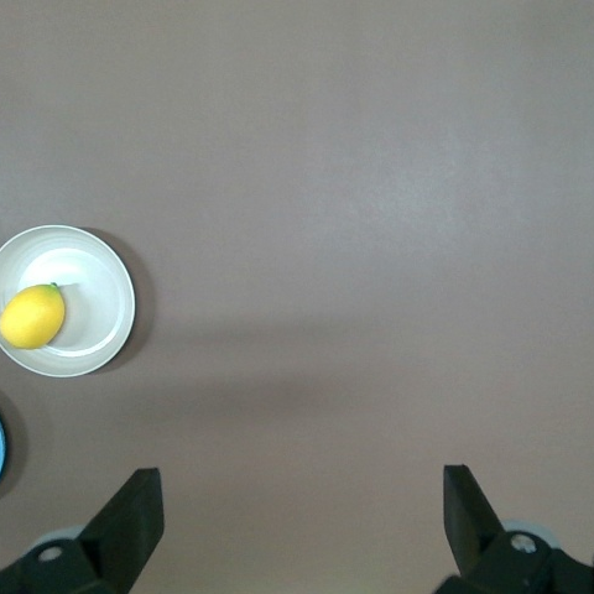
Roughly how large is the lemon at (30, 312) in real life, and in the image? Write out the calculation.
True span ≈ 6.9 cm
Endpoints: (20, 291), (46, 343)
Span in pixels = √((46 − 20)² + (343 − 291)²) = 58 px
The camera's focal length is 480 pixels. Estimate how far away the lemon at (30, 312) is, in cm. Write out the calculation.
Depth = focal length × true span ÷ span in pixels = 480 × 6.9 ÷ 58 = 57.1 cm
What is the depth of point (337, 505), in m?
0.66
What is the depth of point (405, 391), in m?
0.64
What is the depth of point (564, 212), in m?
0.62
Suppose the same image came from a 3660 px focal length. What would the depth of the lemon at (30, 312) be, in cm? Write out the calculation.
Depth = focal length × true span ÷ span in pixels = 3660 × 6.9 ÷ 58 = 435.4 cm
